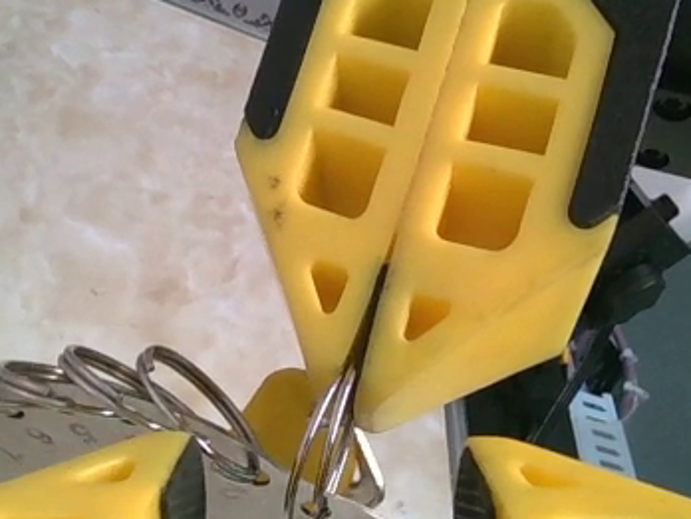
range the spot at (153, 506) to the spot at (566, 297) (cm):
5.5
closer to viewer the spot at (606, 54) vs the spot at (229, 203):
spot at (606, 54)
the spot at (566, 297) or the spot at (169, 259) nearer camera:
spot at (566, 297)
